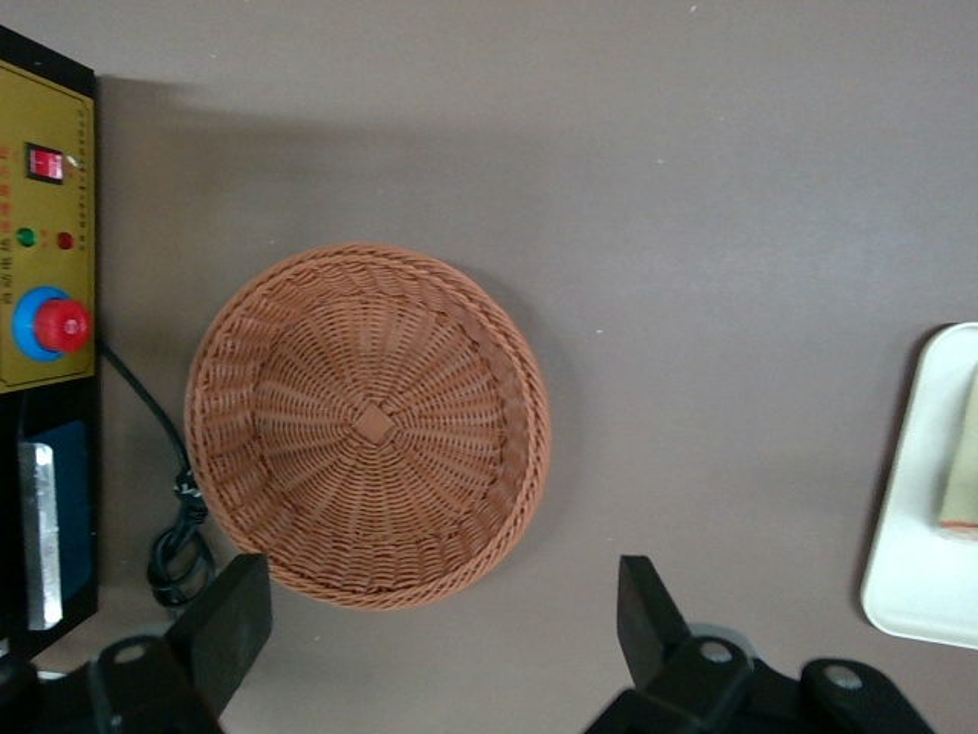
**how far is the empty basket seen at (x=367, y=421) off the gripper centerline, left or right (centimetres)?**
Just about 9.2 centimetres left.

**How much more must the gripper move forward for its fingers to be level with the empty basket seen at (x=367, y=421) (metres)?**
Roughly 0.334 metres.

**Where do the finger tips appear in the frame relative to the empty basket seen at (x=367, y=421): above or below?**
The finger tips appear below the empty basket seen at (x=367, y=421) in the frame.

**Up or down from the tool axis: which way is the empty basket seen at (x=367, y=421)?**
It's down in the gripper's frame.

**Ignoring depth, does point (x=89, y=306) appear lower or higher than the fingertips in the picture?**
In the picture, point (x=89, y=306) appears higher than the fingertips.

